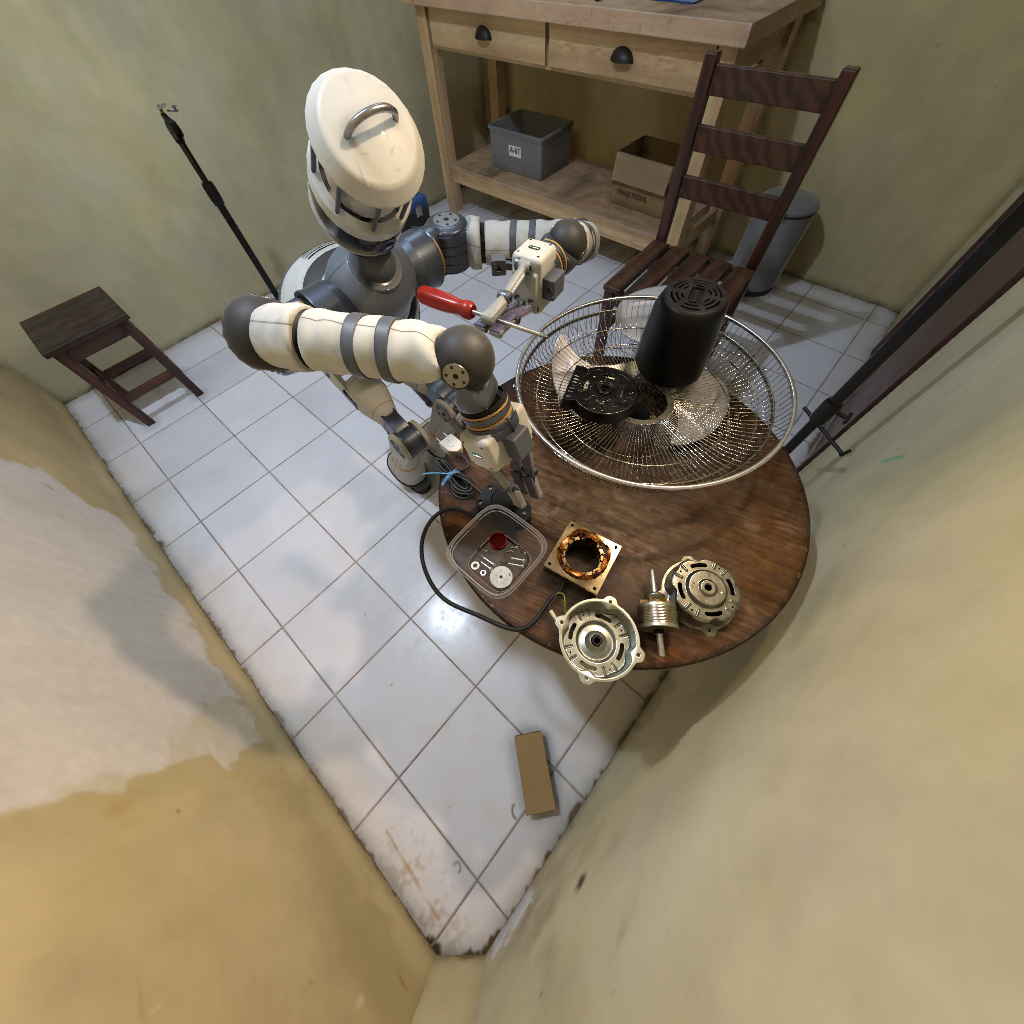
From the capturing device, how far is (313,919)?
657 millimetres

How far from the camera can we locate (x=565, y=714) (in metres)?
1.032

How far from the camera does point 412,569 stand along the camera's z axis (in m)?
1.261

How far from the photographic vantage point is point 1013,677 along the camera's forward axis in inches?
10.14

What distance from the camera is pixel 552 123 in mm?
2065

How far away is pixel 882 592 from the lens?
0.449 m

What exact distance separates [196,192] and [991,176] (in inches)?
128.92

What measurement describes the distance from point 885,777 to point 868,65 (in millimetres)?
2424

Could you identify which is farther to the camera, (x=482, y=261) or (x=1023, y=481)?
(x=482, y=261)

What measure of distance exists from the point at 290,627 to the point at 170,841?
25.88 inches

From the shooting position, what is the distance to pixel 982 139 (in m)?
1.315

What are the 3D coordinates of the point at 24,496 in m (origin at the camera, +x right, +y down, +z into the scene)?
(-1.301, -0.041, 0.965)

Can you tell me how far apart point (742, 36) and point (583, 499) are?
1.649 meters

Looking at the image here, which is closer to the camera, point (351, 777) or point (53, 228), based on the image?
point (351, 777)

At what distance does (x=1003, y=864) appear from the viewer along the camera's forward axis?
0.200m

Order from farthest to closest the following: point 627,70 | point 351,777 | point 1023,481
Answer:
point 627,70 > point 351,777 > point 1023,481

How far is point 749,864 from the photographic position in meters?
0.349

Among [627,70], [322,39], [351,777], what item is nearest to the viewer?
[351,777]

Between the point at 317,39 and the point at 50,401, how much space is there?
2.069 metres

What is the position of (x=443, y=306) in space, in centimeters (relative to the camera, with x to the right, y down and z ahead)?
(-10.3, -30.9, 54.5)

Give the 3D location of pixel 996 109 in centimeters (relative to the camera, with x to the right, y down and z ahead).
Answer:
(168.9, -140.3, 126.1)

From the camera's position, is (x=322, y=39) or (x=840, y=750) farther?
(x=322, y=39)

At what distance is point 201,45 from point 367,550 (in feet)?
7.052
